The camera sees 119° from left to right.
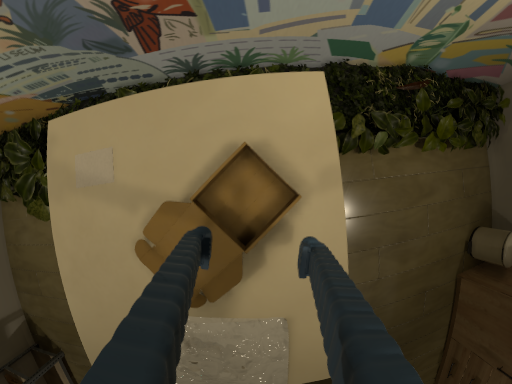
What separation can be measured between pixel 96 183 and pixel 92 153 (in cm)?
8.0

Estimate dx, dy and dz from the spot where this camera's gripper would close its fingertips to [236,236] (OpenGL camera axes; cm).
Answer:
(-4.2, -2.6, -24.6)

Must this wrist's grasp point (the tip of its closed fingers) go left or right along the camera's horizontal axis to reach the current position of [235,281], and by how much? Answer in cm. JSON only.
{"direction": "left", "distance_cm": 4.2}

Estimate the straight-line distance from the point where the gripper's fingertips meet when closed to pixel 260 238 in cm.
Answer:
19.9

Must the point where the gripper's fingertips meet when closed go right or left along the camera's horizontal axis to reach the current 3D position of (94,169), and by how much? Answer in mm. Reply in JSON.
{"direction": "left", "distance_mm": 412}

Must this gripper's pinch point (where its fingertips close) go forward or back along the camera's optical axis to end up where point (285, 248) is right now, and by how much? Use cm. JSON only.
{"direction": "forward", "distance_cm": 25.1}

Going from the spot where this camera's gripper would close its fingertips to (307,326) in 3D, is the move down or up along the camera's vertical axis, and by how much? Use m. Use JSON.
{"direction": "down", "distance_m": 0.265}

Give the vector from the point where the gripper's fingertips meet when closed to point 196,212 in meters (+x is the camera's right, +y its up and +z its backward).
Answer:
(-0.121, 0.031, -0.199)

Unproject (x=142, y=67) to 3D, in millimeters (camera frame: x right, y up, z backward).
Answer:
(-484, 531, -879)

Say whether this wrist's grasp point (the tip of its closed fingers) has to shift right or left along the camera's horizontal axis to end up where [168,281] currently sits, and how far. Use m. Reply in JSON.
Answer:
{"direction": "left", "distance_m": 0.049}

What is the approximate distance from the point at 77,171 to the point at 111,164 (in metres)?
0.12

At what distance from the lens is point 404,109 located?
3.708ft

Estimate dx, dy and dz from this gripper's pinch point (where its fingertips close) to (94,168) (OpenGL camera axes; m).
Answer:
(-0.412, 0.133, -0.239)

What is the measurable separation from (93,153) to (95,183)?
0.08 metres

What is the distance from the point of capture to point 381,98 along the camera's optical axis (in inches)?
43.21

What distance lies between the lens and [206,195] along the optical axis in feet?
1.77

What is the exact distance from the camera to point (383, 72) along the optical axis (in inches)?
40.69

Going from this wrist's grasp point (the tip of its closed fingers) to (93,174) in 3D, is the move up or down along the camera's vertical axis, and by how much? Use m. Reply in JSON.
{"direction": "up", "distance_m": 0.118}

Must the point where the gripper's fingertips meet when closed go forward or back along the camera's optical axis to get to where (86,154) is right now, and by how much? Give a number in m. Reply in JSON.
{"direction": "forward", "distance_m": 0.239}

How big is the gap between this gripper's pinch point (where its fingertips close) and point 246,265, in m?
0.27
